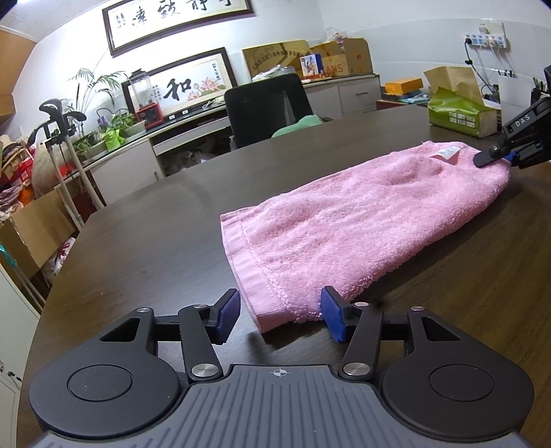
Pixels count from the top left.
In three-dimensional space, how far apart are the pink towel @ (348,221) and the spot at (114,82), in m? 1.918 meters
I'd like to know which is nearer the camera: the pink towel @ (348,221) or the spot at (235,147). The pink towel @ (348,221)
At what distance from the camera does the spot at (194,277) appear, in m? 0.227 meters
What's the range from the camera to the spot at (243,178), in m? 0.404 meters
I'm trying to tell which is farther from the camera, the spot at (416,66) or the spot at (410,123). The spot at (416,66)
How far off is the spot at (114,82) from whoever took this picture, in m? 1.277 meters
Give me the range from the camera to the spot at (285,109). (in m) 1.325 meters
